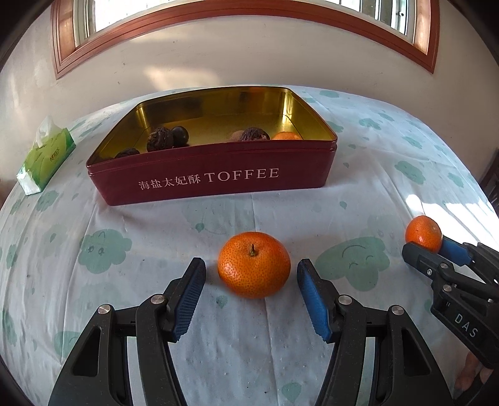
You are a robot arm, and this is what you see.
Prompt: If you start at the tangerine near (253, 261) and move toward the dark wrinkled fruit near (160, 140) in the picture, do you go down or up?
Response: Up

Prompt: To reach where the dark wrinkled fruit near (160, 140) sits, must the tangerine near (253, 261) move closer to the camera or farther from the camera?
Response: Farther

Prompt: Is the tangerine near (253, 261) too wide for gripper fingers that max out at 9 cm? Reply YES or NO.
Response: NO

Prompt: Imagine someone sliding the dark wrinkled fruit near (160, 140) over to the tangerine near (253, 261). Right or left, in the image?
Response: Right

